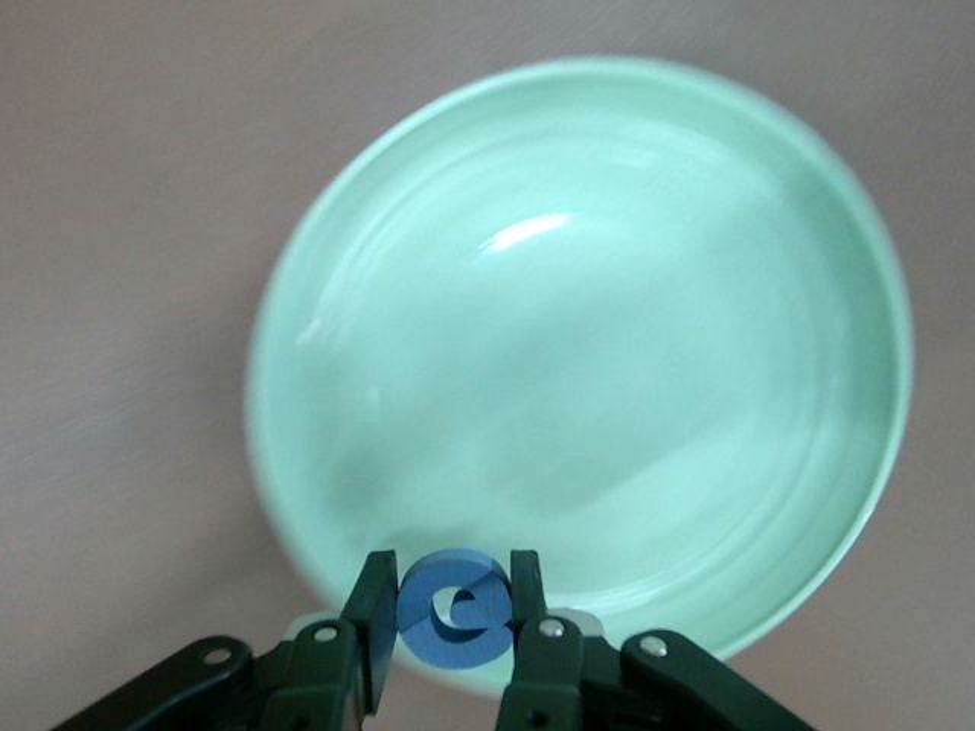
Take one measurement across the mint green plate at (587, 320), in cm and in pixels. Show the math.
True size ≈ 19.0 cm
Opposite edges: (264, 301), (908, 388)
Size in the image = √((908 − 264)² + (388 − 301)²) = 650 px
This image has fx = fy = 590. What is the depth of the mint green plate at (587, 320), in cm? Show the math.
Depth = focal length × true size ÷ size in the image = 590 × 19.0 ÷ 650 = 17.2 cm
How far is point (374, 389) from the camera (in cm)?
19.2
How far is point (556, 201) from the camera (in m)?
0.181
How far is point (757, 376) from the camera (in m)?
0.196
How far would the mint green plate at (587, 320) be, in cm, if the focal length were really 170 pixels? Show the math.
Depth = focal length × true size ÷ size in the image = 170 × 19.0 ÷ 650 = 5.0 cm
